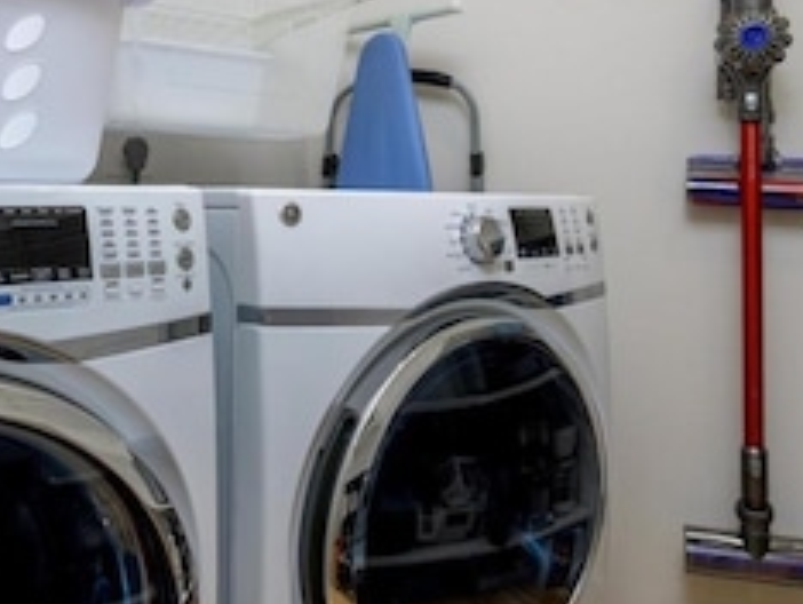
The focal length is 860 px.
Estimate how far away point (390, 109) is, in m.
1.54
